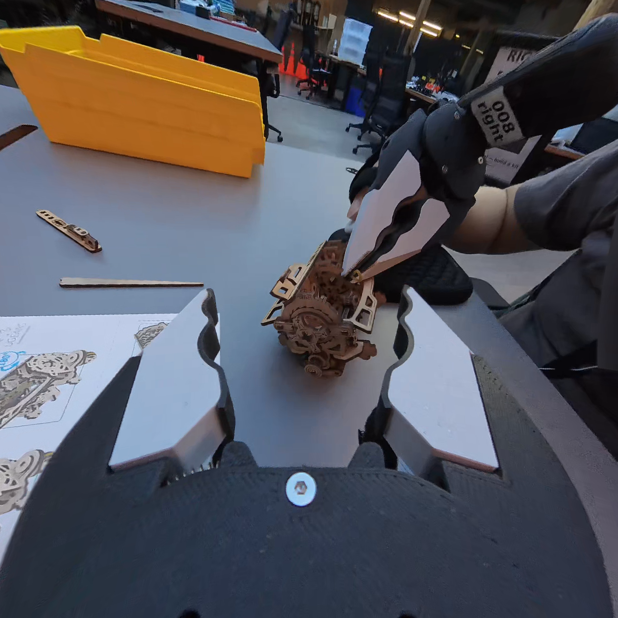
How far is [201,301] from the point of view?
0.12 metres

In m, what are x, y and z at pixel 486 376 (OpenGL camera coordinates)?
(0.053, -0.020, -0.078)

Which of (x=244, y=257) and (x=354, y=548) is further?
(x=244, y=257)

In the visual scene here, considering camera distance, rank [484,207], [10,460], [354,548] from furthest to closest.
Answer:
[484,207] > [10,460] > [354,548]

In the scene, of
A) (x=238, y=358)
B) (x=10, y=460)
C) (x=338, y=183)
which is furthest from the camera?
(x=338, y=183)

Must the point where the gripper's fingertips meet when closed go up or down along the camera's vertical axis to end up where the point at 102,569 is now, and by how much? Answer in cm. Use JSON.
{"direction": "down", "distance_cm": 5.6}

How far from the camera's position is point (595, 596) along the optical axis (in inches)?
1.61

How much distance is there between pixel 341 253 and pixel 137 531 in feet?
0.60

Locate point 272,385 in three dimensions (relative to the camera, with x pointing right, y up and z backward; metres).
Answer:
(-0.027, -0.056, -0.189)

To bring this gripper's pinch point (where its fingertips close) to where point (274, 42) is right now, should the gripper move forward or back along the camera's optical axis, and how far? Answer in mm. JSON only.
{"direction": "forward", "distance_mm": 1419}

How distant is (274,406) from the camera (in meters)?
0.18

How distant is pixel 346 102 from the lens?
4993mm

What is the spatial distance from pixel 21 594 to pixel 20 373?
0.555 ft

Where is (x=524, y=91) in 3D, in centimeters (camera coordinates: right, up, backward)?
(13.3, 13.4, -16.0)

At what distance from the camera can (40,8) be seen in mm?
2525

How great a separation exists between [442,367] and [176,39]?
175.0cm

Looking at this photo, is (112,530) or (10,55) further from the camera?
(10,55)

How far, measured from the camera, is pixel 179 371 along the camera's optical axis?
8.1 cm

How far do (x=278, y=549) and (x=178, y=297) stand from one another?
0.22 meters

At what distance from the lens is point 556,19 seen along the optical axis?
15.091 feet

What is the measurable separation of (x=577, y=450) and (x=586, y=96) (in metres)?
0.25

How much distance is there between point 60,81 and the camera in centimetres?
30.1

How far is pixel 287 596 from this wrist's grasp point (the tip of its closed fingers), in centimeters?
12.8

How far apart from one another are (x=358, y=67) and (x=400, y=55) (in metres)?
2.11

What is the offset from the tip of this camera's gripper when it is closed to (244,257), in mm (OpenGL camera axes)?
(-70, 42, -129)

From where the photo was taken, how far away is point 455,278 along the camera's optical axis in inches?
12.51

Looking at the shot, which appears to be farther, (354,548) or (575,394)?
(575,394)
